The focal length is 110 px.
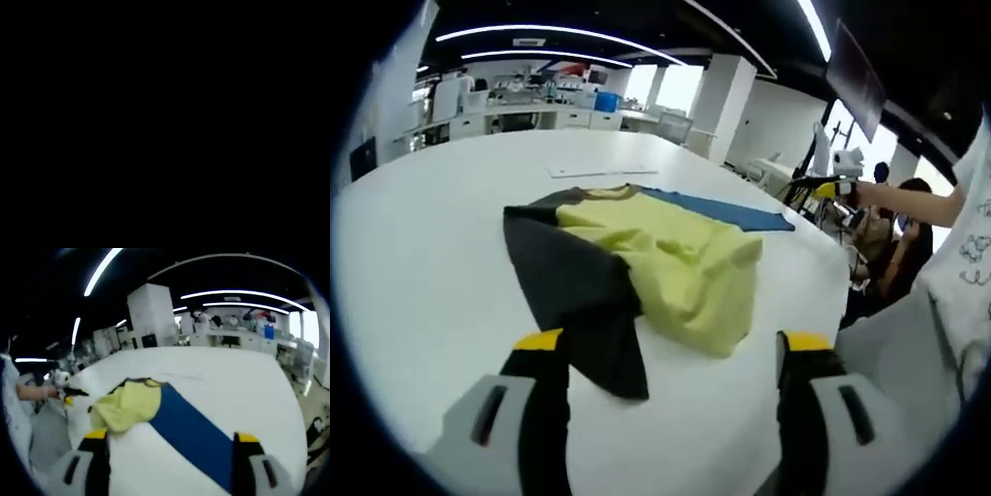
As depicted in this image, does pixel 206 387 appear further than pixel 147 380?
No

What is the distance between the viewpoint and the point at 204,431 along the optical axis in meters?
0.242

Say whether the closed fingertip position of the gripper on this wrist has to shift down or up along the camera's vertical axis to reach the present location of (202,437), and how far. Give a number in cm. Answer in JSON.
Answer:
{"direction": "down", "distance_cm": 8.1}

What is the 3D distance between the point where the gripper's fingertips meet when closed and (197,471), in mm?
136

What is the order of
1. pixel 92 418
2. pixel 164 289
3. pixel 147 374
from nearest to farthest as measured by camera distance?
1. pixel 92 418
2. pixel 147 374
3. pixel 164 289

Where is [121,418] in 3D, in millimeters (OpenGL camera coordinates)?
(-143, -109, -282)

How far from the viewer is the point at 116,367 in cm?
92.7

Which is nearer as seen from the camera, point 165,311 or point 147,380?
point 147,380

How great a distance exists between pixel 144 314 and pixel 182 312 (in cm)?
336.5

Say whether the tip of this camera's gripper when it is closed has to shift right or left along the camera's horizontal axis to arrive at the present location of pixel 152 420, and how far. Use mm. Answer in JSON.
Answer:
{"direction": "left", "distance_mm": 62}

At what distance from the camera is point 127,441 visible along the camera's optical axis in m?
0.245

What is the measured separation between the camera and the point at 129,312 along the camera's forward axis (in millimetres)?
2767

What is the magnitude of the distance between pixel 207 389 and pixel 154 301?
2998mm

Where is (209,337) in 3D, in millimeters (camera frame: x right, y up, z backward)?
(941, 1022, -2287)

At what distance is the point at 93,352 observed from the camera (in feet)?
14.649

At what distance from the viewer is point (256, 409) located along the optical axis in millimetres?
252

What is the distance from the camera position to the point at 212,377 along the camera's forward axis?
469 millimetres

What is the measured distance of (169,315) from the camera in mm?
2919

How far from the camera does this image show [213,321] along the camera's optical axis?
4.564 metres

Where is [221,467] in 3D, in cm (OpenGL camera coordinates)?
(10.5, -17.4, -14.8)

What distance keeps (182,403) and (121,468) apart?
10.65 inches

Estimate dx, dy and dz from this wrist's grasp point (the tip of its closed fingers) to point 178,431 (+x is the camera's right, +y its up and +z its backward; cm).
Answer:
(1.2, -7.5, -13.2)

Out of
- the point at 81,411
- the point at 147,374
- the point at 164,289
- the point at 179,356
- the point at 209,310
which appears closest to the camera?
the point at 81,411

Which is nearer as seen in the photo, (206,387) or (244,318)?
(206,387)

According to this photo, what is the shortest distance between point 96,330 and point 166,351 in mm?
5507

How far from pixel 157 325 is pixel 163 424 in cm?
288.4

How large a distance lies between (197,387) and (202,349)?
24.96 inches
